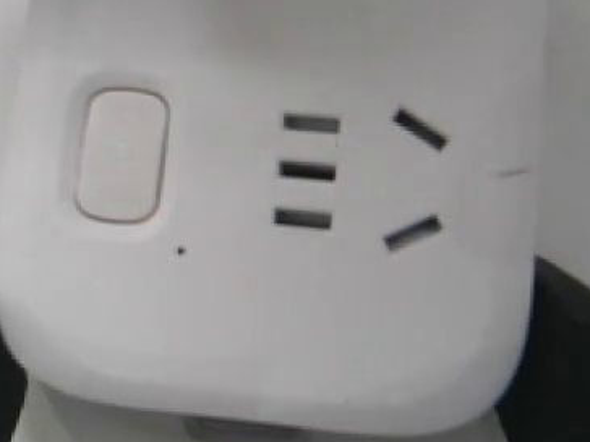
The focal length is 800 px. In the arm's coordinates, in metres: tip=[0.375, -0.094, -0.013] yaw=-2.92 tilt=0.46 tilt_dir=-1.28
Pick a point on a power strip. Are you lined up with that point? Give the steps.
Power strip: at (274, 319)
Spot straight below the gripper: (265, 349)
Offset right in the image ≈ 0.002 m
Offset up in the image ≈ 0.008 m
Image right, in the arm's axes = (cos(yaw), sin(yaw)) = (cos(-2.92), sin(-2.92)) = (-0.976, -0.220)
Image up, in the arm's axes = (-sin(yaw), cos(yaw)) = (0.220, -0.976)
Move = offset right × image right + offset up × image up = 0.002 × (-0.976, -0.220) + 0.008 × (0.220, -0.976) = (0.000, -0.008) m
Goal = tip + move = (0.375, -0.094) + (0.000, -0.008) = (0.375, -0.102) m
Distance to move = √(0.000² + (-0.008)²) = 0.008 m
Lined up (within 0.02 m)? 0.008 < 0.02, so yes
